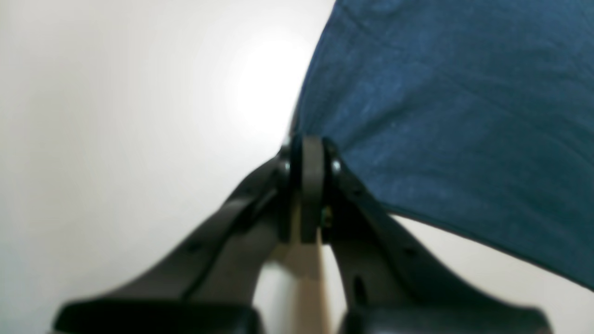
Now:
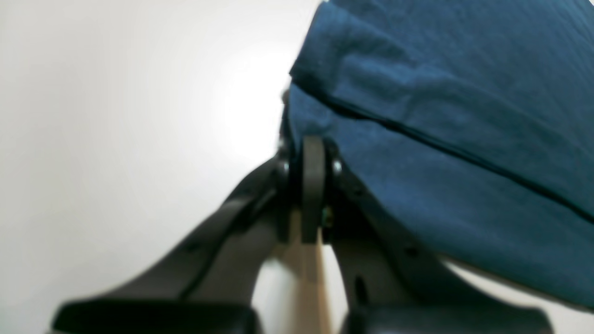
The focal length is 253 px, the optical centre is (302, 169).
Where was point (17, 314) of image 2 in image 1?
[142, 213]
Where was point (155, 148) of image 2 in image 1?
[241, 65]
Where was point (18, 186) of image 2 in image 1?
[125, 103]
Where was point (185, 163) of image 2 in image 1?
[270, 78]
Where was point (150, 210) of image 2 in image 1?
[245, 120]
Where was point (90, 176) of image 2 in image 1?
[188, 92]
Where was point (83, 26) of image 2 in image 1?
out of view
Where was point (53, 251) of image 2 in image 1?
[165, 158]
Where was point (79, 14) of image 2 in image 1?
out of view
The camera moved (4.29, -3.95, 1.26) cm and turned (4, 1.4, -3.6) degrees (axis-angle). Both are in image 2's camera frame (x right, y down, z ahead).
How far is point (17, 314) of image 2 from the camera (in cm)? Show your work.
Match in image 1: (142, 213)
Lens distortion: too large to triangulate
Depth by eye ≈ 10.8 cm
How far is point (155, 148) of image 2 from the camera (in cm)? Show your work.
Match in image 1: (241, 65)
Lens distortion: small
Corrected for the turn = (241, 65) rotated by (-4, -1.4, 3.6) degrees = (242, 81)
Shift in x = 242 − 155 = 87 px
Pixels from centre = 242 − 302 = -60 px
Depth = (focal length × move right − pixels from centre × move ahead) / shift = (253 × 4.29 − (-60) × 1.26) / 87 = (1085.37 − (-75.6)) / 87 = 1160.97 / 87 = 13.3 cm
